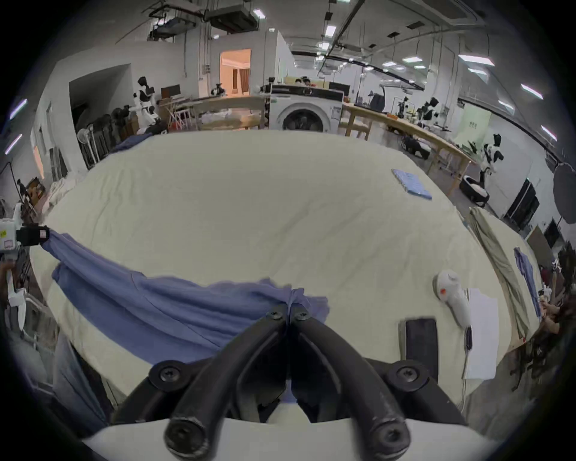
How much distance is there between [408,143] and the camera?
2880 mm

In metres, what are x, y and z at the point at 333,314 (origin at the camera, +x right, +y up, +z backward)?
(0.065, -0.122, -0.223)

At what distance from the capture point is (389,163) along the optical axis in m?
0.643

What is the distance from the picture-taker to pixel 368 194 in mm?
435

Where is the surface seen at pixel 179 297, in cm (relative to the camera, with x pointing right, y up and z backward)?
(-15.5, -9.4, -20.0)

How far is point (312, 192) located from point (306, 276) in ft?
0.744

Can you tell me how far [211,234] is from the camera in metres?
0.306

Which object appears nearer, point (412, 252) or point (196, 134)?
point (412, 252)

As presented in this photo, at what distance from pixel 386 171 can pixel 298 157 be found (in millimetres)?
355

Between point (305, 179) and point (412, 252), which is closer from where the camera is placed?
point (412, 252)

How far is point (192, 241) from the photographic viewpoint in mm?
291

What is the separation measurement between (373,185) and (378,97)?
1736 mm

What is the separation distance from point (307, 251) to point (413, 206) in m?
0.385

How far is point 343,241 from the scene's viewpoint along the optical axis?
315mm

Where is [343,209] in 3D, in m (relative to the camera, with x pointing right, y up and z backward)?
(0.126, 0.048, -0.378)

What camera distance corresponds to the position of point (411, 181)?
21.19 inches

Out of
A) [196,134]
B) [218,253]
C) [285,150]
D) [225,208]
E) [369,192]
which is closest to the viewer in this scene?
[218,253]

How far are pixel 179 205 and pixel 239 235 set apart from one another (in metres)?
0.190

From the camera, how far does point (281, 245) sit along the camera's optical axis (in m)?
0.301

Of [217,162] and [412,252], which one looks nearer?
[412,252]

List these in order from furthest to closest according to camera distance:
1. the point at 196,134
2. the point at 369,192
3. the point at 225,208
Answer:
the point at 196,134
the point at 369,192
the point at 225,208

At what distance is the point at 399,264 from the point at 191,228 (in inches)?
16.67

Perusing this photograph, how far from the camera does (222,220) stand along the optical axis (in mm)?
332
